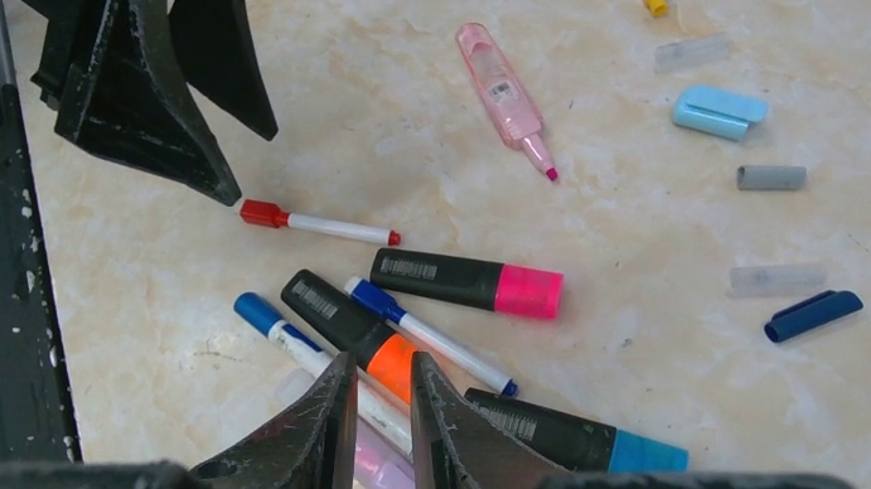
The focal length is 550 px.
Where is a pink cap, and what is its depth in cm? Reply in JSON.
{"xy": [530, 287], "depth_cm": 28.4}
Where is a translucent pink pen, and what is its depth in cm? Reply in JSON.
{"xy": [507, 103], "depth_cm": 33.5}
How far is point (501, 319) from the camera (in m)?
0.299
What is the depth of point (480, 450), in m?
0.083
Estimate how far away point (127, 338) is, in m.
0.341
